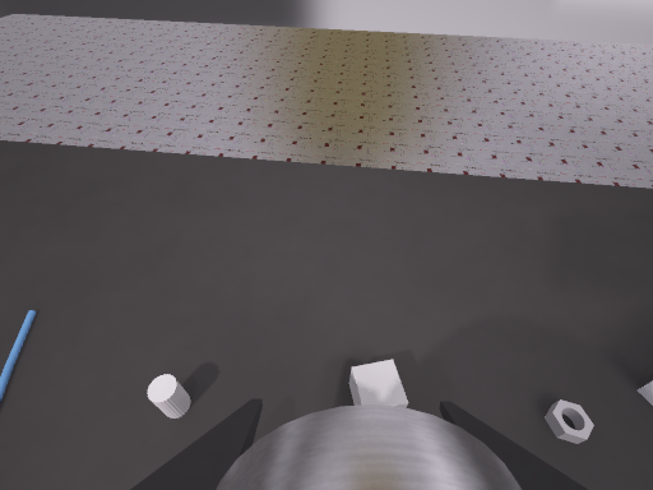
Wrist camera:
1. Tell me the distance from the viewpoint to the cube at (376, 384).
The depth is 19.0 centimetres.
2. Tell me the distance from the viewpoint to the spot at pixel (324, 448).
The depth is 6.5 centimetres.
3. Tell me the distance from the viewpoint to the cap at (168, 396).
The depth is 18.2 centimetres.
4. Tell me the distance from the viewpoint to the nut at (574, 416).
The depth is 20.0 centimetres.
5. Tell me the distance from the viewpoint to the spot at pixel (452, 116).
The depth is 241.2 centimetres.
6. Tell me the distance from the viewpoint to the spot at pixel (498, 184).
The depth is 37.1 centimetres.
